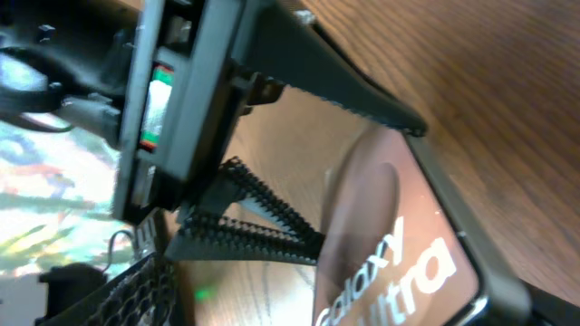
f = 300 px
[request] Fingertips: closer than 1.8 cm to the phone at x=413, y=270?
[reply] No
